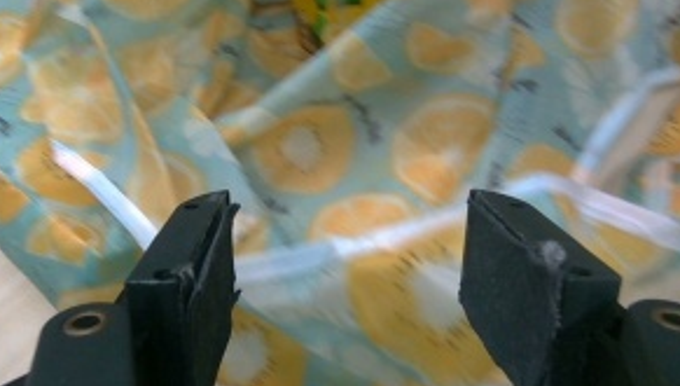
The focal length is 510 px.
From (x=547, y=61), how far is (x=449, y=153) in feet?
0.21

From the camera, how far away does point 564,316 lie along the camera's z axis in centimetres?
7.3

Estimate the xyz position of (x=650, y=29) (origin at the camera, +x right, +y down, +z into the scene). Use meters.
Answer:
(0.148, -0.078, 0.249)

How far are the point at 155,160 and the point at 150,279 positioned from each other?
11.6 centimetres

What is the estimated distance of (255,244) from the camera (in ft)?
0.55

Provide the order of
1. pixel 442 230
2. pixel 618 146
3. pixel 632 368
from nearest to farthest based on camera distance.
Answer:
pixel 632 368 → pixel 442 230 → pixel 618 146

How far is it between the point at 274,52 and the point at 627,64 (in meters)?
0.17

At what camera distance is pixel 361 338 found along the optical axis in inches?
5.75

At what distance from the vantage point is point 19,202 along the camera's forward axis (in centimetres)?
18.9

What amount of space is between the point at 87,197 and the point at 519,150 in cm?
16.8

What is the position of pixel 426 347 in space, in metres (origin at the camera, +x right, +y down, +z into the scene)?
(0.023, 0.041, 0.136)

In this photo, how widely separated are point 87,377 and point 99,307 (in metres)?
0.01

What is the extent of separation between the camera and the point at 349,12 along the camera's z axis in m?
0.23

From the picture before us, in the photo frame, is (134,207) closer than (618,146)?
Yes

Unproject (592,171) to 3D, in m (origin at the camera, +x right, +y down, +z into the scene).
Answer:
(0.102, -0.009, 0.211)

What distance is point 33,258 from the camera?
183 mm

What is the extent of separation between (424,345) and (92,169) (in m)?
0.14

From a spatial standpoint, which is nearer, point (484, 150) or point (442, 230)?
point (442, 230)

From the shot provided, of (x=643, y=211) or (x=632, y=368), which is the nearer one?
(x=632, y=368)

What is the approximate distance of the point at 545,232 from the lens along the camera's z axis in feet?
0.28

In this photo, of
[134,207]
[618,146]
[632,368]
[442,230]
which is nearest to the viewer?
[632,368]

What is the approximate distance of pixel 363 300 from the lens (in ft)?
0.46

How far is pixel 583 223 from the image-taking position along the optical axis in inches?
6.54
